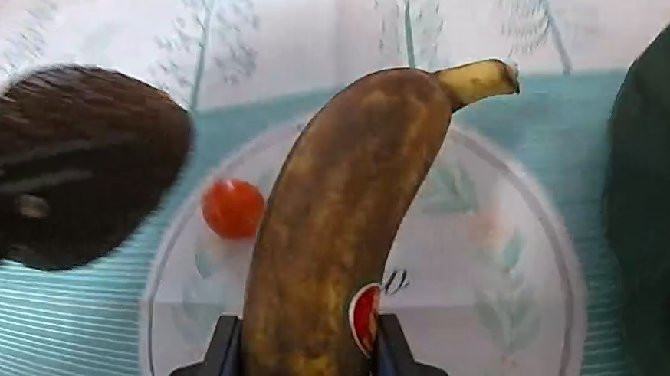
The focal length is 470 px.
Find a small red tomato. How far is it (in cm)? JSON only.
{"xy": [230, 201], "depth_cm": 20.5}
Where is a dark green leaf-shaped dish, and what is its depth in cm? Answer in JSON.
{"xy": [648, 222], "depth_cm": 14.8}
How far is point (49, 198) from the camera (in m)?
0.090
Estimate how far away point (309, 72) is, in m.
0.248
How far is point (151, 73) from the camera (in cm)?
29.2
